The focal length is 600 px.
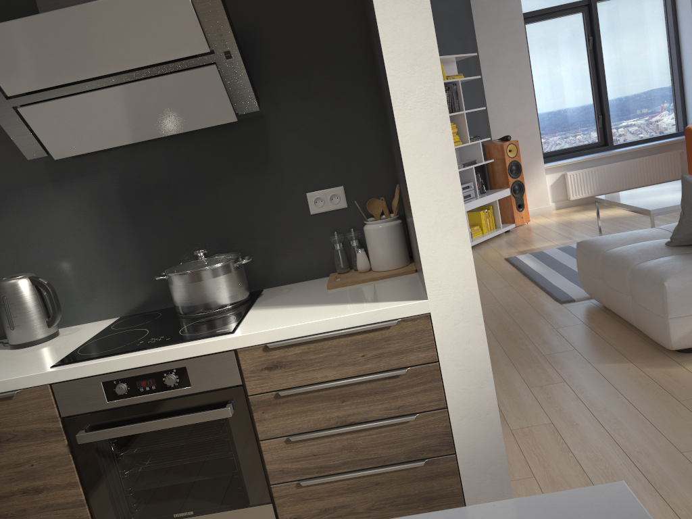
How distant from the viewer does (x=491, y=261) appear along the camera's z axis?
5735 millimetres

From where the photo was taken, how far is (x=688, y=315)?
2.85 m

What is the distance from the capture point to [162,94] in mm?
2093

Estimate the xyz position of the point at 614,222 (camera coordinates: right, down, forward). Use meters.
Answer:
(2.82, -0.39, 6.30)

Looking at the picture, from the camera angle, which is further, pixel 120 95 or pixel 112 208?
pixel 112 208

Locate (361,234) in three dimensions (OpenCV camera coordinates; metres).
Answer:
(0.06, -0.10, 2.35)

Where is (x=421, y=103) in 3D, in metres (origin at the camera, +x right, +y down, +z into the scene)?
(0.21, -0.43, 1.67)

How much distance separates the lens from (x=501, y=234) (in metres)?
6.90

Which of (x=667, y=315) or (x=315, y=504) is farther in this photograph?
(x=667, y=315)

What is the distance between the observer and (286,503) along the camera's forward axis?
1.92 meters

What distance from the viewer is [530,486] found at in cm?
220

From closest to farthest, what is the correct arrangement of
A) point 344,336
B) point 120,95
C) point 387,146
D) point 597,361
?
point 344,336 → point 120,95 → point 387,146 → point 597,361

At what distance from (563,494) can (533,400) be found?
219cm

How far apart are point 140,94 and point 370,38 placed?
85 centimetres

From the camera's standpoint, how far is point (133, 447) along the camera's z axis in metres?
1.90

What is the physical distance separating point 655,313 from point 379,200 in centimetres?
162

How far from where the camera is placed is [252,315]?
2.02 meters

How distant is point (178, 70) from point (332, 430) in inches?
51.8

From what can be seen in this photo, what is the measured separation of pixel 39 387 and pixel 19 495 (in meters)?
0.38

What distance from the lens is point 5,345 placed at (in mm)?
2356

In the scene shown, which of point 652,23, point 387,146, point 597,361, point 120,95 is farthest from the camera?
point 652,23

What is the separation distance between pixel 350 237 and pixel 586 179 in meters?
6.15

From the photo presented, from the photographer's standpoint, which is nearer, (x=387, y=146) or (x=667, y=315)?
(x=387, y=146)
